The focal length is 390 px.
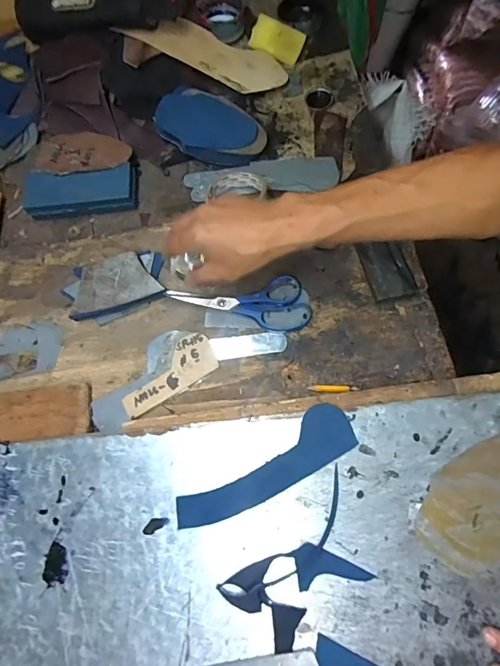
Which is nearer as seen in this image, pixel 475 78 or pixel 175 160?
pixel 175 160

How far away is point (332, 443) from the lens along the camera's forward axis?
16.55 inches

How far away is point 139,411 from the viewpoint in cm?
46.6

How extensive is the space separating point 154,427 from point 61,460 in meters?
0.109

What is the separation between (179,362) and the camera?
0.483 m

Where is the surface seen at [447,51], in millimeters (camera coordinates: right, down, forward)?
(732, -1043, 1463)

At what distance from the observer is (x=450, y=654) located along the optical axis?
36.0 centimetres

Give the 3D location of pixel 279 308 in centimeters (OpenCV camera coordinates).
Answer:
(3.7, -3.0, 49.1)

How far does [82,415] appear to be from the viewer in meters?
0.459

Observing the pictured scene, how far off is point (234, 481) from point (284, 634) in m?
0.144

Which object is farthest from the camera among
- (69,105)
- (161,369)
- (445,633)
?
(69,105)

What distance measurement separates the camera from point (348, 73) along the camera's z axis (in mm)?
631

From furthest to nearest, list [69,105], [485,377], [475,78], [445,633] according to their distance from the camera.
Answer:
[475,78] → [69,105] → [485,377] → [445,633]

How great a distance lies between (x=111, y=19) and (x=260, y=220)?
0.460 meters

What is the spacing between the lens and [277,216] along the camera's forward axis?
37.1 centimetres

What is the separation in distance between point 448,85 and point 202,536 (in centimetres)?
170.0

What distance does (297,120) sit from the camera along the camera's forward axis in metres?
0.616

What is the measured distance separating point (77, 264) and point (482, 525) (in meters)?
0.561

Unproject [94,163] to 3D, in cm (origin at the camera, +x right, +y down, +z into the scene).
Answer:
(-22.4, -24.4, 56.3)

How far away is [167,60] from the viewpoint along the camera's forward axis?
1.929 feet

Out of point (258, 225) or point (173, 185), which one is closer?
point (258, 225)

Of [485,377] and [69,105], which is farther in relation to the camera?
[69,105]

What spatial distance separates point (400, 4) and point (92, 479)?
2.204m
